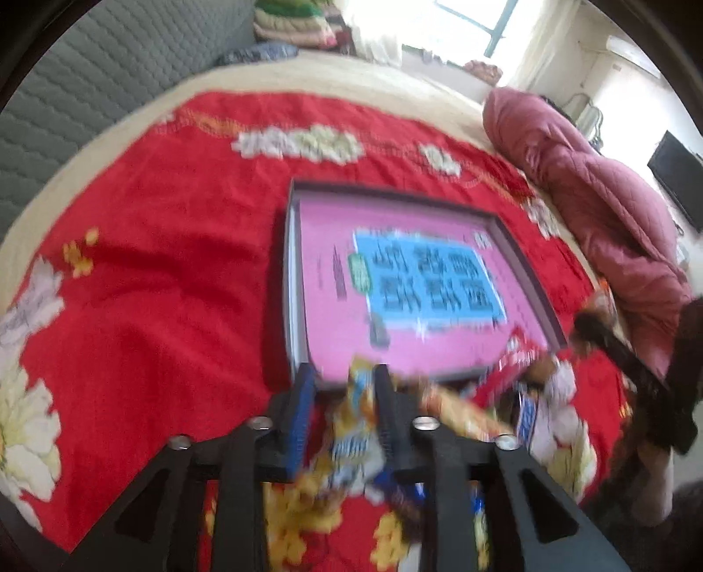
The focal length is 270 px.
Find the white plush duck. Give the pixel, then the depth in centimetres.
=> I can't tell, because I don't see any white plush duck.
Give a pixel on the red floral bedspread, and its distance along the optical axis in centimetres.
=> (145, 282), 19.9 centimetres
